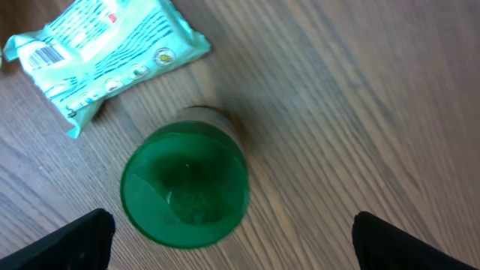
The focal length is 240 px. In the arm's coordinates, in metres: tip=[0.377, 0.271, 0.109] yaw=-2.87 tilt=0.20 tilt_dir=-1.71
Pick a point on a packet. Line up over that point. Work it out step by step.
Packet: pixel (115, 41)
Going straight down, the gripper lands at: (233, 188)
Offset right in the image ≈ -0.075 m
Offset up in the image ≈ 0.078 m
Image right, in the arm's axes = (cos(yaw), sin(yaw)) = (cos(-2.87), sin(-2.87)) = (-0.963, -0.268)
Image up, in the arm's axes = (-sin(yaw), cos(yaw)) = (0.268, -0.963)
Move = offset right · image right + offset up · image up = -0.075 · (-0.963, -0.268) + 0.078 · (0.268, -0.963) = (0.093, -0.055) m
Target = tip + move = (0.377, 0.271) + (0.093, -0.055) = (0.470, 0.216) m
Distance to move = √(0.093² + (-0.055)²) = 0.108 m
Lined up to begin with (within 0.02 m)? 0.108 ≥ 0.02, so no
